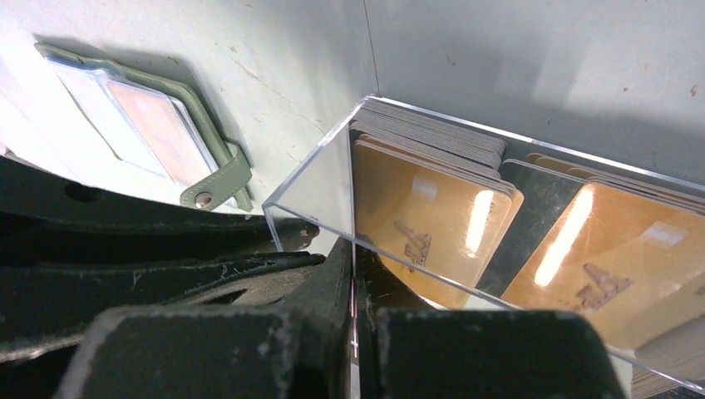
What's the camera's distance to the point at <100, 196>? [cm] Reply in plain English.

Looks like 10.3 cm.

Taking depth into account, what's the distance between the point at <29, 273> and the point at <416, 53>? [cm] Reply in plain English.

About 11.9 cm.

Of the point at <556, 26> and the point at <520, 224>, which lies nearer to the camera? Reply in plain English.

The point at <556, 26>, by the look of it.

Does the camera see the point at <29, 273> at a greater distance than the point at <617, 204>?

no

